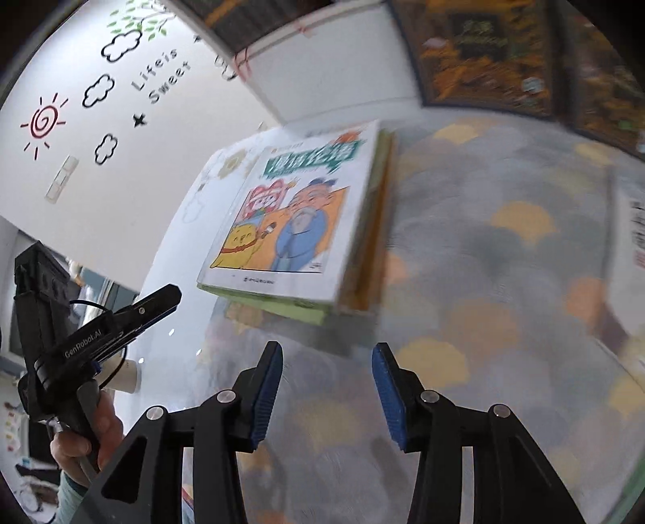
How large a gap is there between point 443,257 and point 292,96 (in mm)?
386

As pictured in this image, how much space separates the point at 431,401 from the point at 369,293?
0.425ft

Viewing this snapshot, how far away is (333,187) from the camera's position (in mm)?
217

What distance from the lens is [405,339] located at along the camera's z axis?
0.171 metres

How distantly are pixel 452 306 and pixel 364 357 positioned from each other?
0.246 ft

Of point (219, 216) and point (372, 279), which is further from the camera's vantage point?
point (219, 216)

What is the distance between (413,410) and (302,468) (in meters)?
0.151

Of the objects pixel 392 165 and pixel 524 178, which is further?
pixel 392 165

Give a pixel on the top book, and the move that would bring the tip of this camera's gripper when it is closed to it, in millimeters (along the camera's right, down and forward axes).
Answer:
(290,218), offset (-32, -96, 101)

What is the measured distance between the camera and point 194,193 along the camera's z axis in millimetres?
526

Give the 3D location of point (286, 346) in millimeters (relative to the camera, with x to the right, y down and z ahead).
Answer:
(-33, 57, 215)

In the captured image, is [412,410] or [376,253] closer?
[412,410]

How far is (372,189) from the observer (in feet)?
0.688

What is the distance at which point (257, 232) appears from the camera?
0.247 m

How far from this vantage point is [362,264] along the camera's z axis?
20.0 centimetres

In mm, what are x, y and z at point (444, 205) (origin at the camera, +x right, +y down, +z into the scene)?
(107, -68, 198)

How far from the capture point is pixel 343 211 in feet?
0.653

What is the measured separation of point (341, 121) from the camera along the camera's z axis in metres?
0.337
